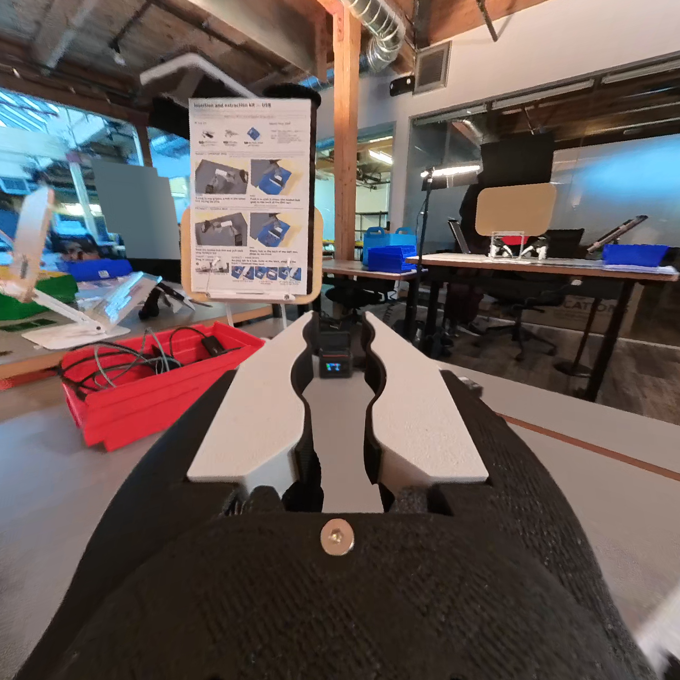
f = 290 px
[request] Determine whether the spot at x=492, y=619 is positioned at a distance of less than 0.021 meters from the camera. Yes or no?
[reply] No.
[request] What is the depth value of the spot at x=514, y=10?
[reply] Around 2.76 meters.
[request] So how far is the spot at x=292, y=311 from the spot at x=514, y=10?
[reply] Around 3.73 meters.
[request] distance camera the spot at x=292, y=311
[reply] Around 3.59 meters.
